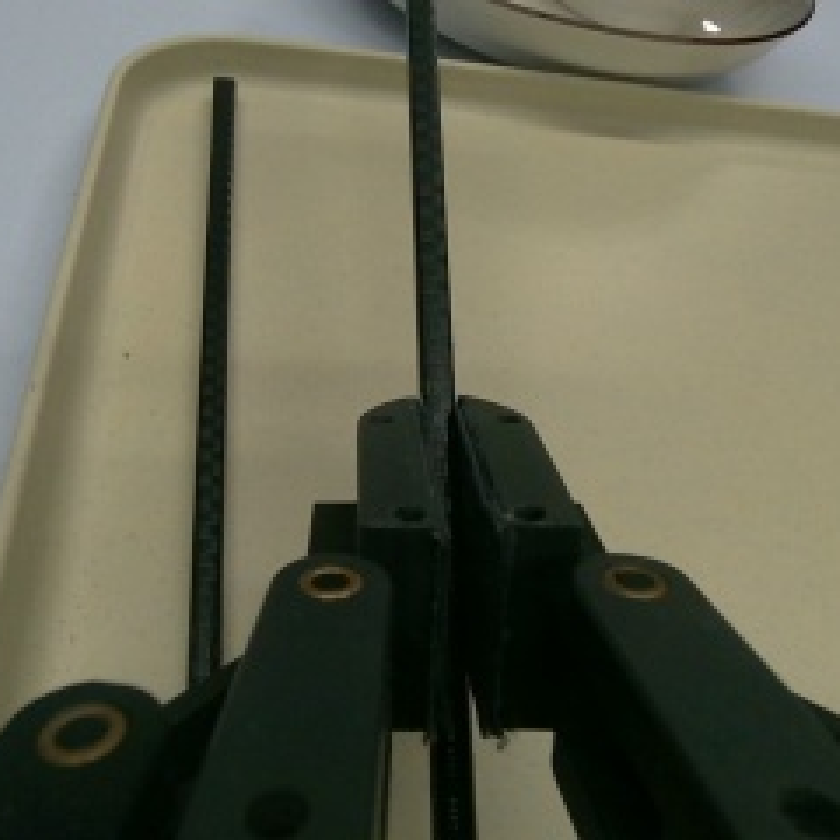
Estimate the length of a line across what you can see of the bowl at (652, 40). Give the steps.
Physical size ≈ 10.3 cm
Edges: (453, 40), (782, 40)
Size in the image = 782 - 453 = 329 px
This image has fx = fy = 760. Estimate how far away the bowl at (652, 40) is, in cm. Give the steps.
Depth = focal length × physical size / size in the image = 760 × 10.3 / 329 = 23.8 cm
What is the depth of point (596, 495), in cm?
14.6
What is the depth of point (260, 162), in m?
0.195
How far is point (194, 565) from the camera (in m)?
0.124
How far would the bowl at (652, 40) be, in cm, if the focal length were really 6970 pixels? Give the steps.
Depth = focal length × physical size / size in the image = 6970 × 10.3 / 329 = 218.2 cm
